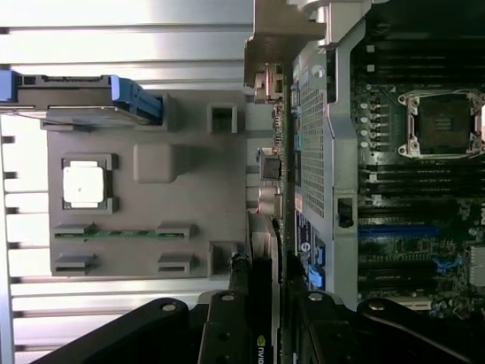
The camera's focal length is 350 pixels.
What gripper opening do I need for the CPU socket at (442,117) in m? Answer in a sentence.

The CPU socket at (442,117) is approximately 0.081 metres in width.

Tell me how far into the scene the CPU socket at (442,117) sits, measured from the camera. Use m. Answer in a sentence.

The depth at the CPU socket at (442,117) is 0.379 metres.

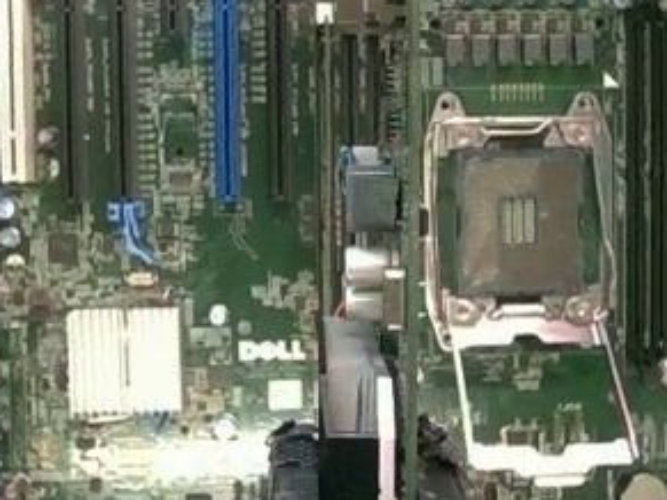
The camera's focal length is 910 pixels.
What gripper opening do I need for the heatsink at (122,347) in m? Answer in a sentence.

The heatsink at (122,347) is approximately 0.043 metres in width.

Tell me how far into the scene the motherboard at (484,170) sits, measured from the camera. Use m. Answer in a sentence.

The depth at the motherboard at (484,170) is 0.360 metres.

